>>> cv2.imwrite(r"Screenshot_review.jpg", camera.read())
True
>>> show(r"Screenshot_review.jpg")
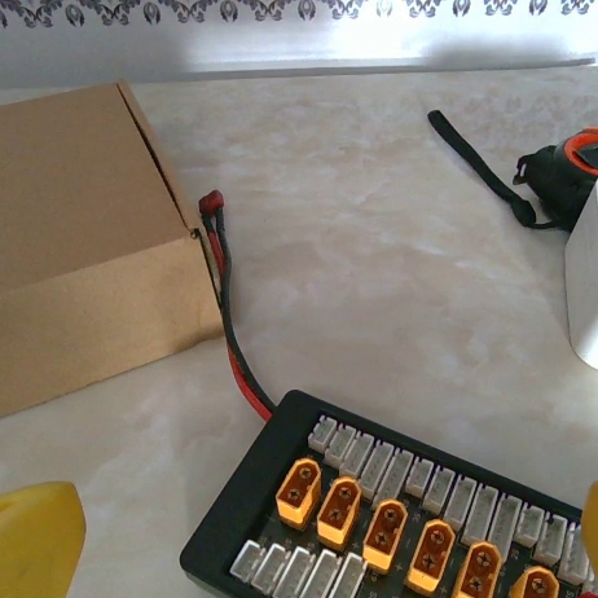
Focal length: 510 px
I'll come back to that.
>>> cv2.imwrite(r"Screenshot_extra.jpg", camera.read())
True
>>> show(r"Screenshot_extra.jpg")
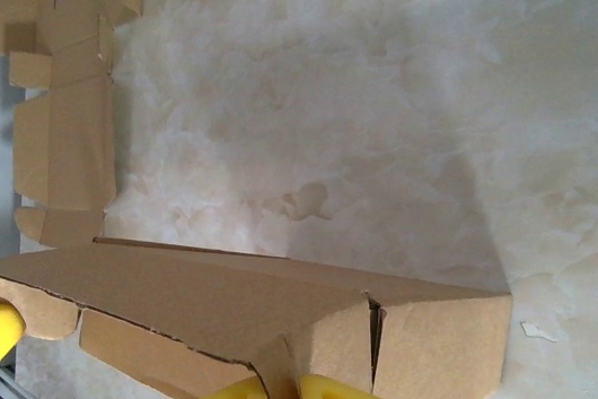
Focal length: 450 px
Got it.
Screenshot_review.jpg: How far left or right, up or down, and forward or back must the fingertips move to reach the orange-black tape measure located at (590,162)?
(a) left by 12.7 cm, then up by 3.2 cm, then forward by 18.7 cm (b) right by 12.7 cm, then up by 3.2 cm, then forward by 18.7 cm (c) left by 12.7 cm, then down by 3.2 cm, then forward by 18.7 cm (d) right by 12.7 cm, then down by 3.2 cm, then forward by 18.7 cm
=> b
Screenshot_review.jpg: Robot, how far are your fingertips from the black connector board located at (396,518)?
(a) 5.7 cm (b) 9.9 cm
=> a
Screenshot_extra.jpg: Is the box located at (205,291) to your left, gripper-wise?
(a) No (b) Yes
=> b
